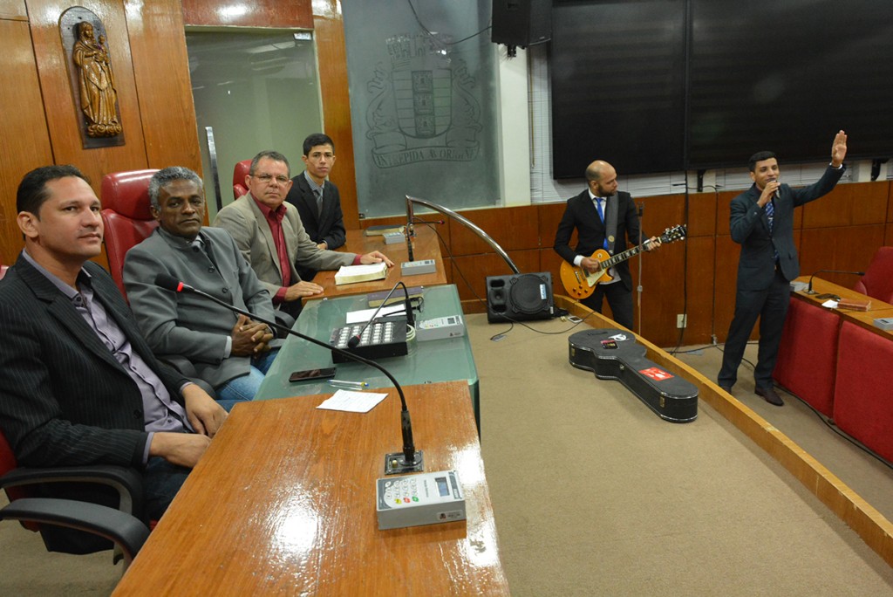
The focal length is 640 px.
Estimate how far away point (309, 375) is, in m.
1.745
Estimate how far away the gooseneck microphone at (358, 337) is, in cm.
196.9
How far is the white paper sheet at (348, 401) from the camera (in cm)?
153.6
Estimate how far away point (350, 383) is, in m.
1.679
